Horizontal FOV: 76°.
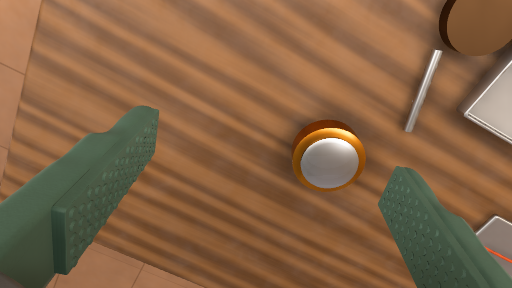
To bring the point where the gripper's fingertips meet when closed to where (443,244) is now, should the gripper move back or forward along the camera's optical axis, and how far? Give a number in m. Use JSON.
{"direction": "back", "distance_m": 0.043}

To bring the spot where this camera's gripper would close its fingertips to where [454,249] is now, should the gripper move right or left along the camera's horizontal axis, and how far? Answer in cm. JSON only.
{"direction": "right", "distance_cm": 5.1}

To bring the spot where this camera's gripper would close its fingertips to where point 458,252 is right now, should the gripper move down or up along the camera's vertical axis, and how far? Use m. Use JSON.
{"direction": "down", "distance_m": 0.025}

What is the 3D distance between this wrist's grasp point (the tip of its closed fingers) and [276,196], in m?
0.477

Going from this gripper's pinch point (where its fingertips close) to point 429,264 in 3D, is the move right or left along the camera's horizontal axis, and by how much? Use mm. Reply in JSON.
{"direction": "right", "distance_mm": 49}

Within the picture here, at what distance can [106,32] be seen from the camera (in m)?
0.499

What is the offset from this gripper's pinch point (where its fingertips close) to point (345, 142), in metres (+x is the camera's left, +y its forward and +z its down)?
(-0.128, 0.353, -0.009)

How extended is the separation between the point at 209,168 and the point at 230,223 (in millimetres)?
128

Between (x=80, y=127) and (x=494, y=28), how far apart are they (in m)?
0.657

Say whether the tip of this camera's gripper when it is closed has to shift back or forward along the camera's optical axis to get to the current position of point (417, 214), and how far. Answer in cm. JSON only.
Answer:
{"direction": "back", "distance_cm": 2.7}

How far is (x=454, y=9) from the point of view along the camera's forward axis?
44.1cm

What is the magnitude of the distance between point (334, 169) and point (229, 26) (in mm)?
272

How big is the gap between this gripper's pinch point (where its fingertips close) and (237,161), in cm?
44.2

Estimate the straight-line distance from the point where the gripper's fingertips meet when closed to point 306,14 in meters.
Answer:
0.388

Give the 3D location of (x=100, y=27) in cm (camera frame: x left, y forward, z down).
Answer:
(23.6, 49.7, -17.7)

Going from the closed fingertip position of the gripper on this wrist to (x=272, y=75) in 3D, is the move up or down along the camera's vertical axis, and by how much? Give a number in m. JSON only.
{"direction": "up", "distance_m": 0.115}

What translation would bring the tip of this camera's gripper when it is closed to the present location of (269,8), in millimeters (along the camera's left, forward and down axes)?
(-11, 328, -203)

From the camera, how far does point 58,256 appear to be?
3.23 inches

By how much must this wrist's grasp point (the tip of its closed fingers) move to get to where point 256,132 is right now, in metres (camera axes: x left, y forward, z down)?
(0.007, 0.413, -0.027)

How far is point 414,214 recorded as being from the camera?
0.397ft
